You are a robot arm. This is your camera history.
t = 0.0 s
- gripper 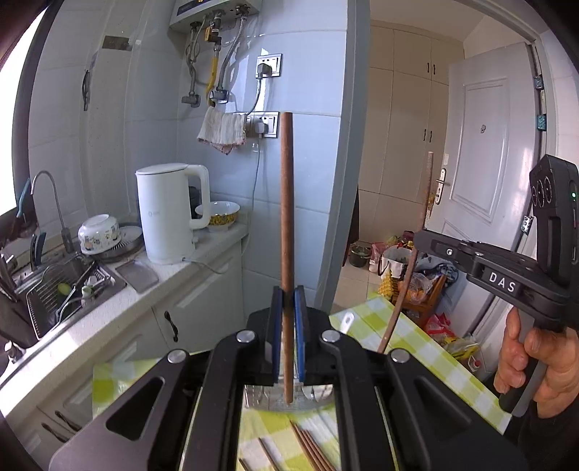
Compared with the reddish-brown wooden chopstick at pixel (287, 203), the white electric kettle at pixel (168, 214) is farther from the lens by 0.396 m.
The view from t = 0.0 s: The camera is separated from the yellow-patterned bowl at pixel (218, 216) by 0.668 m.
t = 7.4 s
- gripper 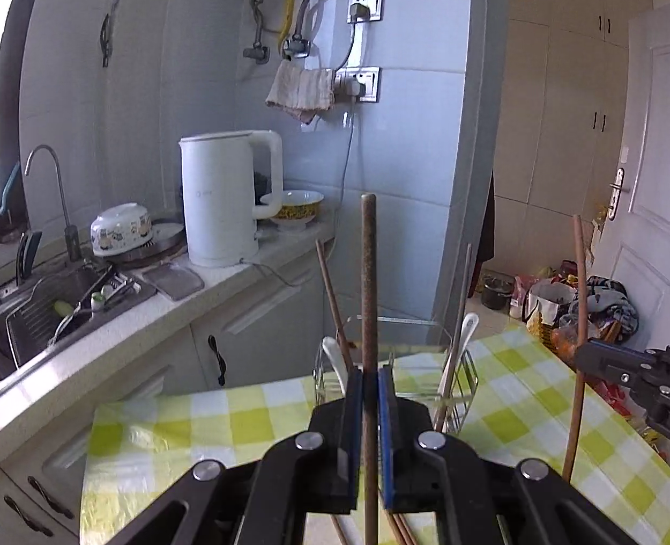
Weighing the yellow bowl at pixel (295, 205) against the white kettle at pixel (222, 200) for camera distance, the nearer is the white kettle.
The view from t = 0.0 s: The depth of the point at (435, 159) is 1.900 m.
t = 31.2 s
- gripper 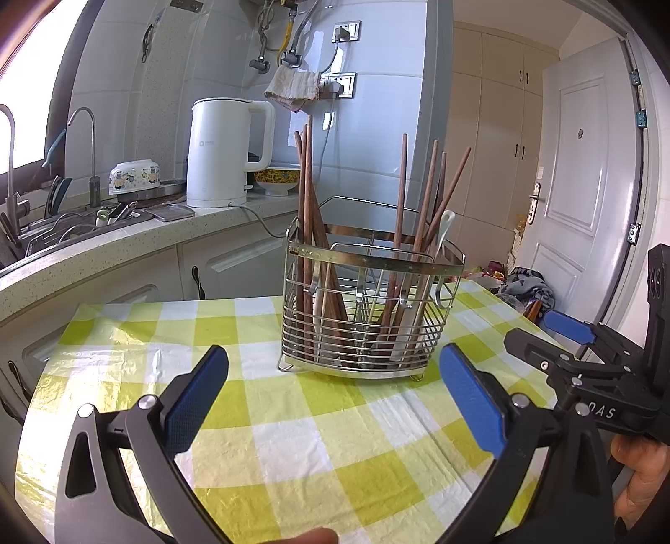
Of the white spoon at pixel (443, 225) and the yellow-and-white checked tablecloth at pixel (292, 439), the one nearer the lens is the yellow-and-white checked tablecloth.
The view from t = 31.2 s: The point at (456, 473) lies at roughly 0.158 m from the camera.
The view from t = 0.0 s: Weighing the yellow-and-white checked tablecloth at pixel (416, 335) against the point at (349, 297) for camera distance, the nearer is the yellow-and-white checked tablecloth at pixel (416, 335).
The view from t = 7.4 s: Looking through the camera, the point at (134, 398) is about 0.457 m away.
